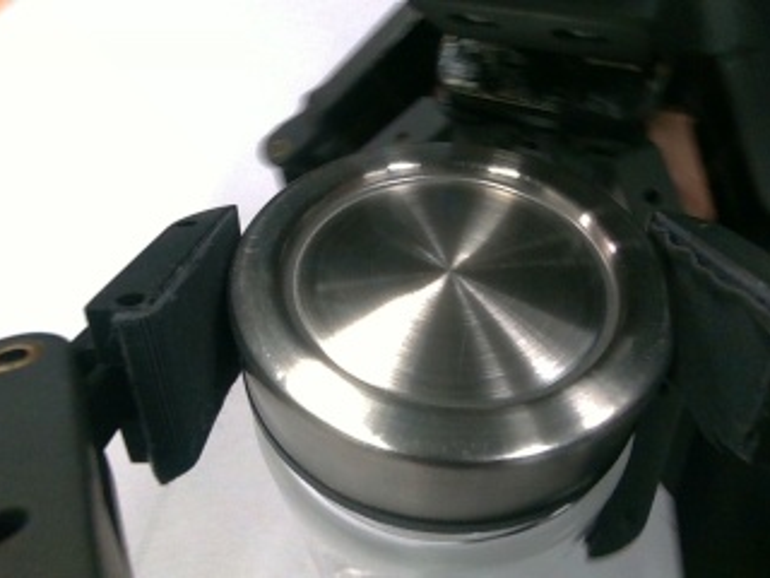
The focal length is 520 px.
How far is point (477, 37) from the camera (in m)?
0.100
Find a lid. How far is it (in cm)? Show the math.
Location: (448, 304)
Edge pixels: (246, 360), (664, 308)
Size in the image = sqrt((664 - 246)**2 + (360 - 308)**2) = 421 px
True size ~ 6.5 cm
Depth = focal length * true size / size in the image = 520 * 6.5 / 421 = 8.0 cm
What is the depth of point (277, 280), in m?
0.084
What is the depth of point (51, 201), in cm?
31.8
